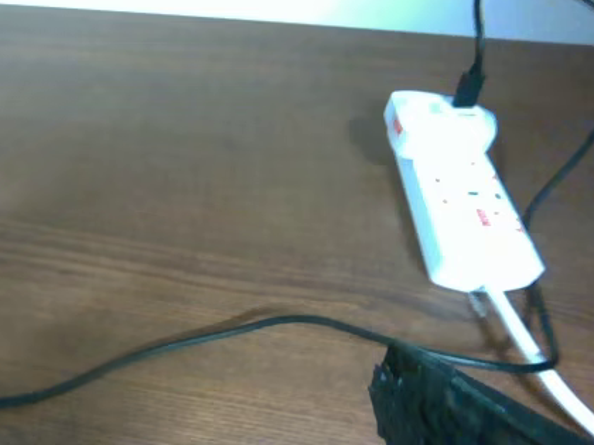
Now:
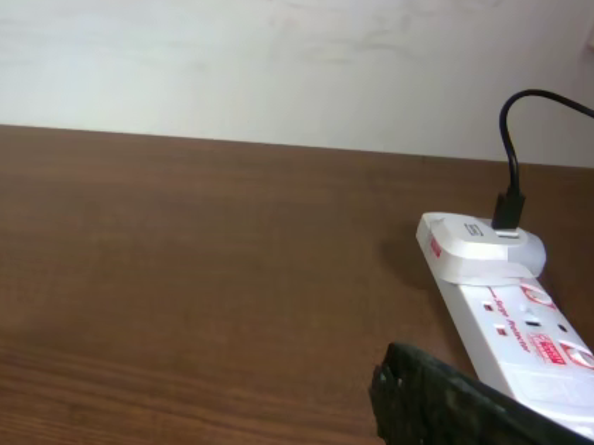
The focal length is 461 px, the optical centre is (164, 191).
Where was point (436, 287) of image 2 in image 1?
[395, 163]
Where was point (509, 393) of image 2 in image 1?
[441, 251]
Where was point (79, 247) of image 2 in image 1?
[60, 130]
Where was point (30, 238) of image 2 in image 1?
[10, 122]
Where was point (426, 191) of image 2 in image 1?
[400, 70]
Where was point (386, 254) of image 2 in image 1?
[354, 133]
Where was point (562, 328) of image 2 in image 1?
[497, 196]
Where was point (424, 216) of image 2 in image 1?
[393, 96]
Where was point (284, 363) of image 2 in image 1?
[252, 231]
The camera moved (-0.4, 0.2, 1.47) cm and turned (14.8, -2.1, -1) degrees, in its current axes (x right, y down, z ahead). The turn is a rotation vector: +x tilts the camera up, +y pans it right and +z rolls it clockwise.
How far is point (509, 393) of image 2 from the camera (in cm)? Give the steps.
Match in image 1: (441, 251)
Lens distortion: small
With the camera's turn undone = (441, 251) rotated by (-14.8, 2.1, 1) degrees = (484, 388)
Parallax in x = 484 - 509 = -25 px
Pixels from centre = 484 - 164 = 320 px
Depth = (focal length · move right - pixels from centre · move ahead) / parallax = (461 · (-0.4) - 320 · 1.47) / (-25) = (-184.4 - 470.4) / (-25) = -654.8 / (-25) = 26.2 cm
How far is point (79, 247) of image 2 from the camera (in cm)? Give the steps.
Match in image 1: (60, 130)
Lens distortion: small
With the camera's turn undone = (60, 130) rotated by (-14.8, 2.1, 1) degrees = (78, 248)
Parallax in x = 78 - 79 = -1 px, too small to triangulate
Estimated depth ≈ 41.2 cm
